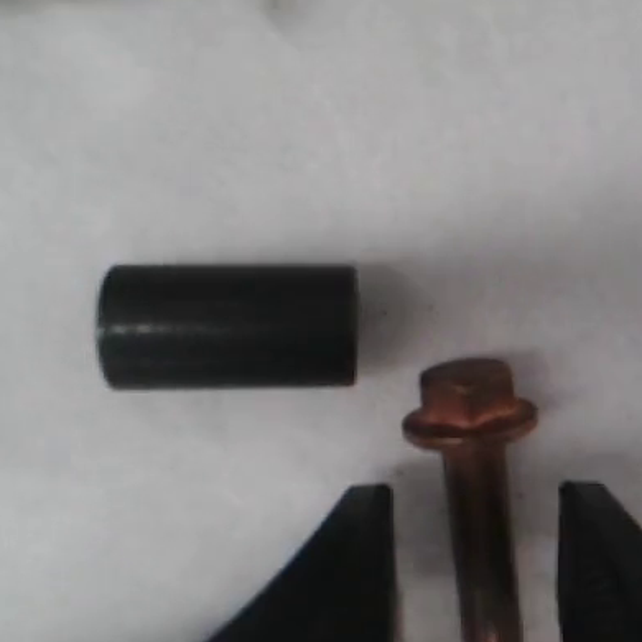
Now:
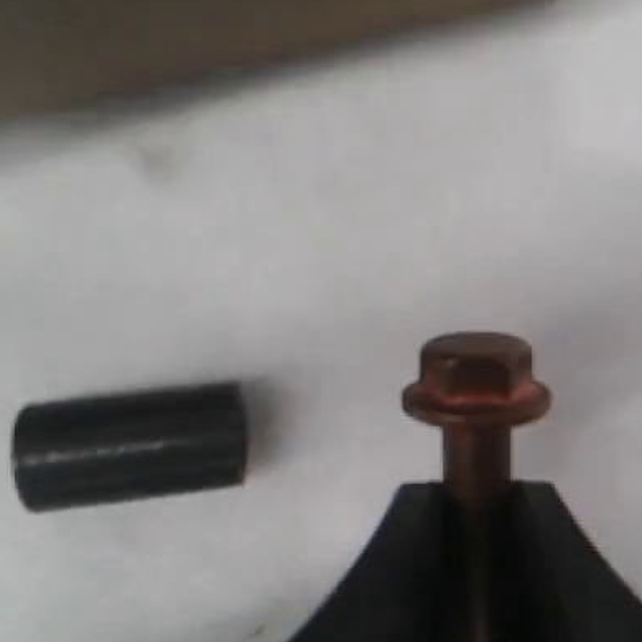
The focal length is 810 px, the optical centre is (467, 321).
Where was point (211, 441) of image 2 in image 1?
[320, 332]
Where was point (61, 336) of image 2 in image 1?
[157, 195]
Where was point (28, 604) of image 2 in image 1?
[100, 492]
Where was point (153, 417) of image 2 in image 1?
[258, 296]
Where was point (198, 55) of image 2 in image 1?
out of view
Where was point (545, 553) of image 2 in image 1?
on the gripper
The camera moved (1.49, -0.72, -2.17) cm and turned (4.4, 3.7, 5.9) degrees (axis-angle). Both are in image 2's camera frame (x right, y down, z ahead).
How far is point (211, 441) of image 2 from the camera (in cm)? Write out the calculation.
In image 1: (320, 332)
Lens distortion: small
With the camera's turn undone = (320, 332) rotated by (-4.4, -3.7, -5.9) degrees = (270, 413)
Disparity in x = 270 - 211 = 59 px
Pixels from centre = 270 - 467 = -197 px
Depth = (focal length · move right - pixels from centre · move ahead) / disparity = (810 · 1.49 - (-197) · (-2.17)) / 59 = (1206.9 - 427.49) / 59 = 779.41 / 59 = 13.2 cm
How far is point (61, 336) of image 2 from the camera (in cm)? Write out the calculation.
In image 1: (157, 195)
Lens distortion: small
With the camera's turn undone = (157, 195) rotated by (-4.4, -3.7, -5.9) degrees = (90, 291)
Disparity in y = 291 - 336 = -45 px
Pixels from centre = 291 - 321 = -30 px
Depth = (focal length · move down - pixels from centre · move ahead) / disparity = (810 · (-0.72) - (-30) · (-2.17)) / (-45) = (-583.2 - 65.1) / (-45) = -648.3 / (-45) = 14.4 cm
